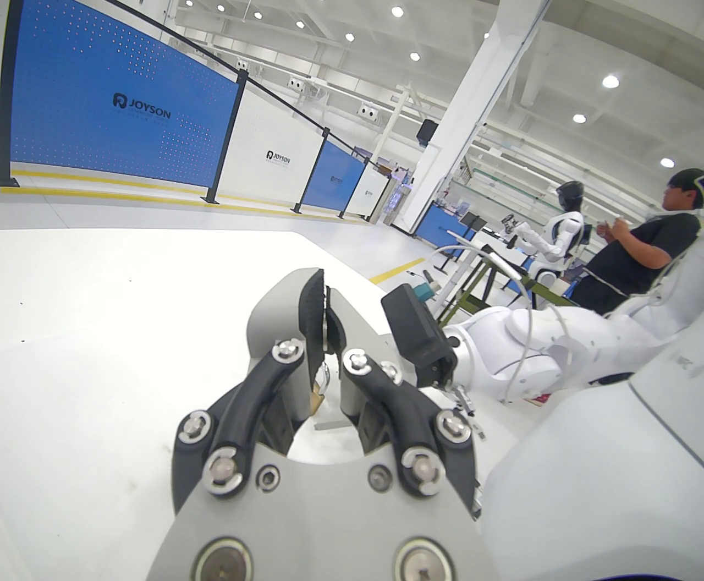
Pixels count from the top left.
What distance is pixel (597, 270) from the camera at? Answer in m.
1.683 metres
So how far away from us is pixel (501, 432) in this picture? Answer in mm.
1688 millimetres
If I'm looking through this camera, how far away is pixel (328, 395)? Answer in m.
0.339 metres
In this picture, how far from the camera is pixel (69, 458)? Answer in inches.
7.0 inches
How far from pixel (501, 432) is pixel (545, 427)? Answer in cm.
170.4 centimetres
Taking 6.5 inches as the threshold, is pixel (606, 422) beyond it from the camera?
yes
